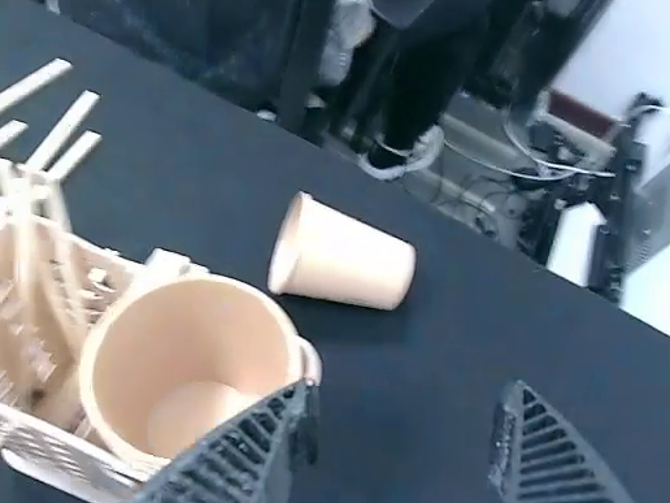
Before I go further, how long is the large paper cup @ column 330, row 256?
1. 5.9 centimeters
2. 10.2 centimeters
2
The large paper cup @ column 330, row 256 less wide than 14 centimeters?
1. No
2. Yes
2
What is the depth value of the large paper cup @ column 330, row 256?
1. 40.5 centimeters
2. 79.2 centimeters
1
